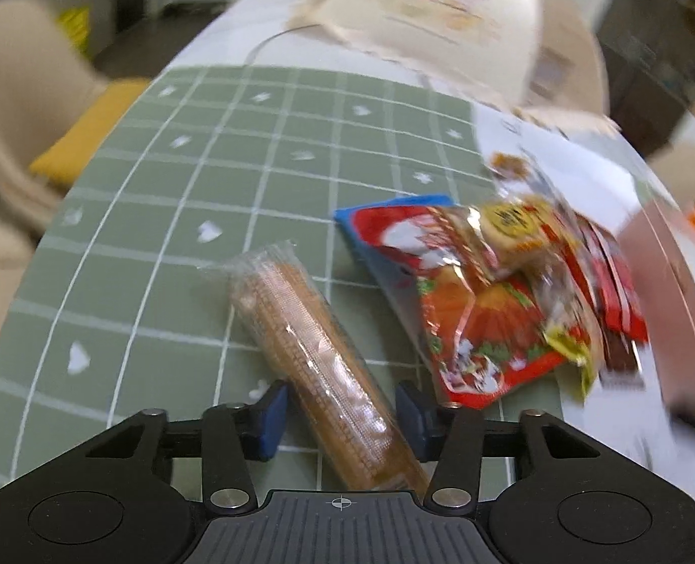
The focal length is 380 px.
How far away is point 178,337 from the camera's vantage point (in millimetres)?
175

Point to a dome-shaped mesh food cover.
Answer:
[445, 22]

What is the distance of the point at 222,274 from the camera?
0.203 metres

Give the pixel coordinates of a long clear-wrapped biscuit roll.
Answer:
[319,364]

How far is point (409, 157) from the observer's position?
0.317 meters

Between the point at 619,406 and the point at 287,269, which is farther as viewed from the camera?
the point at 619,406

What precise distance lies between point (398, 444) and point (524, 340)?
3.76 inches

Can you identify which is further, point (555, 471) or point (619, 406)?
point (619, 406)

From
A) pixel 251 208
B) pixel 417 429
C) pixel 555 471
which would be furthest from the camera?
pixel 251 208

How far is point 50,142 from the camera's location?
1.942ft

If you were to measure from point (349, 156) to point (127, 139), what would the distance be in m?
0.188

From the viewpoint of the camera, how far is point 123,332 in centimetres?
16.9

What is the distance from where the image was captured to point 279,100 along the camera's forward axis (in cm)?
33.3

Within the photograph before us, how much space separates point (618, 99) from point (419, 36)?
1516 millimetres

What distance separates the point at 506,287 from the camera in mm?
193

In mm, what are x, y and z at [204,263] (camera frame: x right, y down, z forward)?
(-81, -11, 205)

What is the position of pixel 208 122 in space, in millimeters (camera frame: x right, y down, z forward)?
(-119, -140, 291)

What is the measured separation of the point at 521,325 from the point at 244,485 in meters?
0.168

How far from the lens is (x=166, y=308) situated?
0.600 ft
